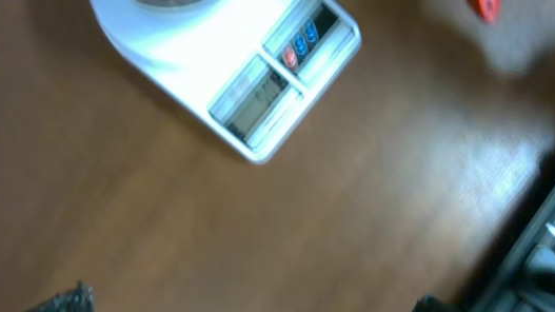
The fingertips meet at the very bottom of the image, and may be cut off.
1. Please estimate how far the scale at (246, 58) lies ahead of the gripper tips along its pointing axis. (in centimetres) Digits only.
24.2
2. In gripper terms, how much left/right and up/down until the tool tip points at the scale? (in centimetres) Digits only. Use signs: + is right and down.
-0.9, -4.5
